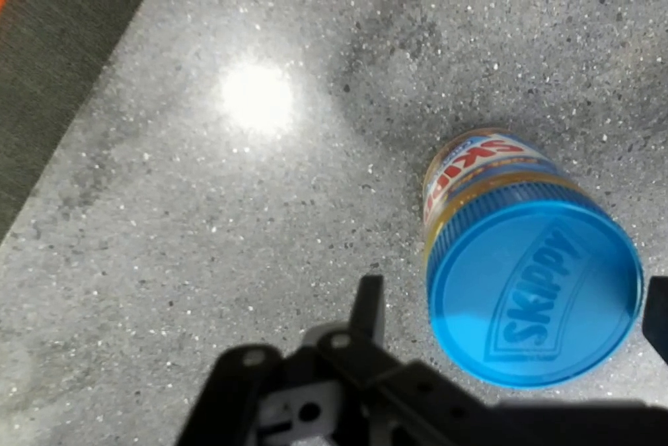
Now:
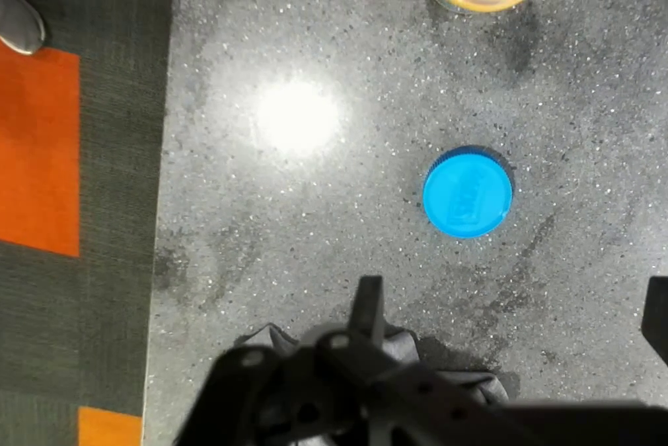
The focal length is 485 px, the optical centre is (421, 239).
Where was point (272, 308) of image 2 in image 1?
[85, 442]
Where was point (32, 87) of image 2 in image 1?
out of view
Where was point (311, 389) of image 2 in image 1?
on the gripper
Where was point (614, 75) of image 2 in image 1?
hidden
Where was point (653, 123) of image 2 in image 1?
hidden
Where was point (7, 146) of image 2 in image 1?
out of view
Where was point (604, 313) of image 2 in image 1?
out of view
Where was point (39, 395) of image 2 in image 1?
out of view
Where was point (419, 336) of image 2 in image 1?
out of view
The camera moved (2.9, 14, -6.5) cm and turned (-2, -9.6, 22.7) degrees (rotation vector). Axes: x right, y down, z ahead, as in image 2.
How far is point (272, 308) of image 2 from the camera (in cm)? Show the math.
Match in image 1: (85, 442)
Lens distortion: small
Corrected for the turn = (85, 442) rotated by (2, 9.6, -22.7) degrees = (284, 495)
Parallax in y = 495 - 308 = 187 px
Pixels from centre = 495 - 239 = 256 px
Depth = (focal length · move down - pixels from centre · move ahead) / parallax = (485 · 14 - 256 · (-6.5)) / 187 = (6790 - (-1664)) / 187 = 8454 / 187 = 45.2 cm
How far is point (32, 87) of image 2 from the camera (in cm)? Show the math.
Match in image 1: out of view, so can't triangulate
Depth by eye ≈ 126.3 cm
